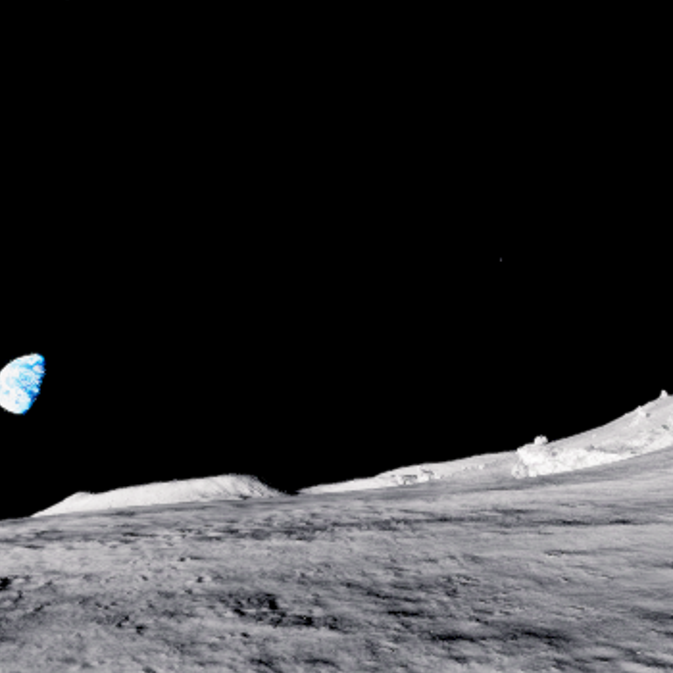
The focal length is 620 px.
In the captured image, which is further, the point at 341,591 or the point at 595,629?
the point at 341,591

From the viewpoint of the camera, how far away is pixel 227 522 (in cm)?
3669

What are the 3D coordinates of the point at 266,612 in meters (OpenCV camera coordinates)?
(-1.41, 6.10, 13.96)

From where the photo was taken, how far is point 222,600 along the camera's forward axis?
15421mm

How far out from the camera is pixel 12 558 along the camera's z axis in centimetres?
2778

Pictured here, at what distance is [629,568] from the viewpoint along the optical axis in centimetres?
1545

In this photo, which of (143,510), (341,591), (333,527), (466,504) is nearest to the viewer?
(341,591)

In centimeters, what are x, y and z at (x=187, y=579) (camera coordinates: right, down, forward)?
(-409, 705, 1863)

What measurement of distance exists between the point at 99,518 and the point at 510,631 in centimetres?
4827

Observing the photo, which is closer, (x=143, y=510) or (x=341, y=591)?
(x=341, y=591)

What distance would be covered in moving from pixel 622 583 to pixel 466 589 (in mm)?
3782

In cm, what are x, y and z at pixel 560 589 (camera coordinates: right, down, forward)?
(536, 604, 1393)

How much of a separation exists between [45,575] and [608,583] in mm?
17641

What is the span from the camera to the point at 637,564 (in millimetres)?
15807

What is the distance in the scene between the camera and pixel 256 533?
29.0 m

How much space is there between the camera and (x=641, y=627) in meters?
10.8

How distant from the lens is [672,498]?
27582mm

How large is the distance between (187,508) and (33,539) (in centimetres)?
2268

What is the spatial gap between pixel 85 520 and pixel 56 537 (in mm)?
16399

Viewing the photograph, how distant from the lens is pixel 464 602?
13.4m

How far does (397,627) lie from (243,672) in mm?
3191

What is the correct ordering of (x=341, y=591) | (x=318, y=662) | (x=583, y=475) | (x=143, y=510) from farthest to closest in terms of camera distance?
1. (x=143, y=510)
2. (x=583, y=475)
3. (x=341, y=591)
4. (x=318, y=662)
